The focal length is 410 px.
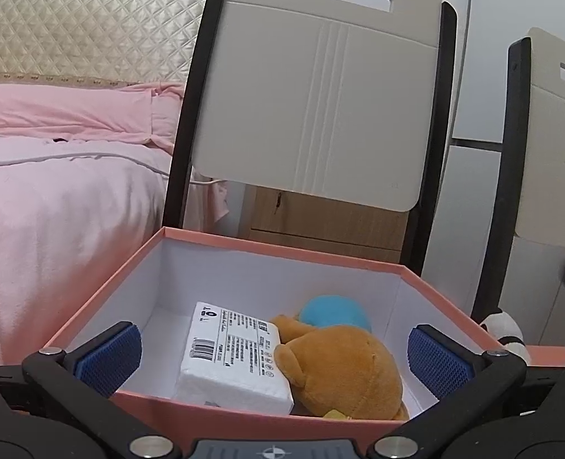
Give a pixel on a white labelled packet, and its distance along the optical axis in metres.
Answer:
[233,358], 0.313 metres

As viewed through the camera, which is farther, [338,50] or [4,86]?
[4,86]

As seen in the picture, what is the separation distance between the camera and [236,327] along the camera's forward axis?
1.208ft

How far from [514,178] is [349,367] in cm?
39.0

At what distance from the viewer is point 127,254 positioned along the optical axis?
0.39 metres

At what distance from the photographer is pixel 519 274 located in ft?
3.08

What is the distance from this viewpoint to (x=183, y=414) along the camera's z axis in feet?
0.53

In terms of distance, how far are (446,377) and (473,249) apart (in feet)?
4.02

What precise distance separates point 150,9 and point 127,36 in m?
0.11

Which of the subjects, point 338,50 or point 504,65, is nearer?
point 338,50

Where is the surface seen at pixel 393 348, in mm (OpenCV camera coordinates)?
(138, 148, 493)

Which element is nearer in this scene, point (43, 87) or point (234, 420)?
point (234, 420)

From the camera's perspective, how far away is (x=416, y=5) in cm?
49.4

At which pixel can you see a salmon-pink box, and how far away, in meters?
(276, 253), 0.489 meters

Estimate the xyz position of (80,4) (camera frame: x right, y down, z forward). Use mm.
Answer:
(-635, -710, 1067)

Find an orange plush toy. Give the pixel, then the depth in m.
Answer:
(344, 374), 0.315 m

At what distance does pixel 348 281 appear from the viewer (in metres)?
0.50

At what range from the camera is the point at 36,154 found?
425 mm

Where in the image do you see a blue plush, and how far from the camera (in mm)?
(336, 313), 438 mm

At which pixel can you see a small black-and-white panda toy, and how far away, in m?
[503, 327], 0.396 m

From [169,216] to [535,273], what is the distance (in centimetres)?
85.2

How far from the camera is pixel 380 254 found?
40.03 inches
